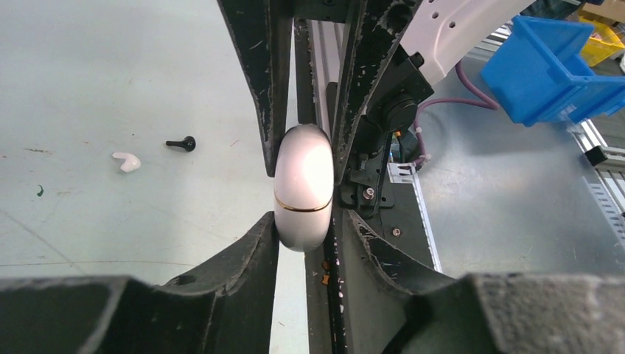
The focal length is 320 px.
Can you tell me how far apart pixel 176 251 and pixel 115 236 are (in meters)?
0.06

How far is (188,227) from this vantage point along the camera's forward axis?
31.2cm

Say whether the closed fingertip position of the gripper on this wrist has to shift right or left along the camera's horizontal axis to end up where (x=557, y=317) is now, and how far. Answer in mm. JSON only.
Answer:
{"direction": "right", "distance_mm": 27}

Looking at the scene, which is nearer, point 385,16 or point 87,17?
point 385,16

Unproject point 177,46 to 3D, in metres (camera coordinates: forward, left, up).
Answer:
(0.433, 0.188, 0.181)

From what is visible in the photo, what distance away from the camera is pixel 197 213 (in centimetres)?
32.2

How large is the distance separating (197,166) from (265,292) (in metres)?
0.27

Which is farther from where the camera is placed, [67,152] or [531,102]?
[531,102]

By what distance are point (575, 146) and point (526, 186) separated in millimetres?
195

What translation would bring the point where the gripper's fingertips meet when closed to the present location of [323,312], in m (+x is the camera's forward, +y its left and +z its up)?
(0.161, -0.011, -0.115)

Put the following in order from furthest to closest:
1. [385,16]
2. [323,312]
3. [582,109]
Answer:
1. [582,109]
2. [323,312]
3. [385,16]

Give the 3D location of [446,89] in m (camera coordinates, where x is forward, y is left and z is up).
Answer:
(0.555, -0.231, 0.155)

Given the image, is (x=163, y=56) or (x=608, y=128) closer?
(x=163, y=56)

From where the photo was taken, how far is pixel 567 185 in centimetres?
51.6

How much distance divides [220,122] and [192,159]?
63 millimetres

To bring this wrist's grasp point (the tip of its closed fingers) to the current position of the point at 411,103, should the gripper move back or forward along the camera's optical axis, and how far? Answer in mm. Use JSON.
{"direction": "forward", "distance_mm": 159}

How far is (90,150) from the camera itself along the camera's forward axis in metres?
0.32

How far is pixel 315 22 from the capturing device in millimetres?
549

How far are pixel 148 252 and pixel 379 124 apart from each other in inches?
10.30

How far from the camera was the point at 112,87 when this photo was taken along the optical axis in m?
0.37

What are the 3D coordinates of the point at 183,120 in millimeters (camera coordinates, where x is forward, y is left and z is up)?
(374, 155, 68)

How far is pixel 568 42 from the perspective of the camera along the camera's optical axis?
1.975ft

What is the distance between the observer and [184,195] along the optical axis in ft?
1.07

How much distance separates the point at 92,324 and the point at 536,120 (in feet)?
2.20

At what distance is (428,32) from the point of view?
0.28 metres

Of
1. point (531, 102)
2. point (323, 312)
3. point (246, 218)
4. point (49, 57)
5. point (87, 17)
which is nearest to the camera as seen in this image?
point (323, 312)

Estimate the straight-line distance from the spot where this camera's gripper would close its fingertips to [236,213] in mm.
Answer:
202
